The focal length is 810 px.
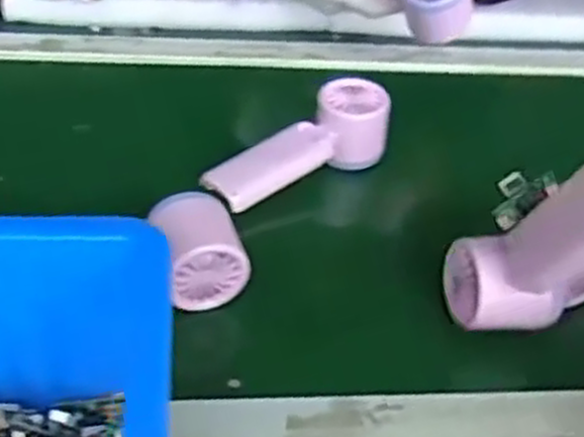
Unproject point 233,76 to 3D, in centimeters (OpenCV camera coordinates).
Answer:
(-6.3, -15.3, 86.0)

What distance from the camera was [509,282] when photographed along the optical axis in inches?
19.18

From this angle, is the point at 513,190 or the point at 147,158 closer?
the point at 513,190

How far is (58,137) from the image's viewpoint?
85.0 cm

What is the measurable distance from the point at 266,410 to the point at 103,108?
49.5cm

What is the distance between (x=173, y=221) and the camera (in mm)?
490

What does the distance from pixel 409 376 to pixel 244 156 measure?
368mm

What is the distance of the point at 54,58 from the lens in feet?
2.40

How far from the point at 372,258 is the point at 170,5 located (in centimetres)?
33.5

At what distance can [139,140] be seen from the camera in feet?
2.82

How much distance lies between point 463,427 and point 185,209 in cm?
20.3

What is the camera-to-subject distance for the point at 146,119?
2.805ft

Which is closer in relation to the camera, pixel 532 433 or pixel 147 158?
pixel 532 433

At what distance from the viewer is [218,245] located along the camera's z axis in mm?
489

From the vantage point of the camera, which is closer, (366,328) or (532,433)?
(532,433)

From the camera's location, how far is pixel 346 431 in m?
0.45

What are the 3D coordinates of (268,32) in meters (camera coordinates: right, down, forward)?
(-0.025, -0.189, 0.812)

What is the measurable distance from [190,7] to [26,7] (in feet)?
0.52

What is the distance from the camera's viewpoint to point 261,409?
1.479 ft

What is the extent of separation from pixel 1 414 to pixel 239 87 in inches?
22.02

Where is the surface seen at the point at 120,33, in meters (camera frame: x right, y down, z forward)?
(-0.170, -0.184, 0.781)
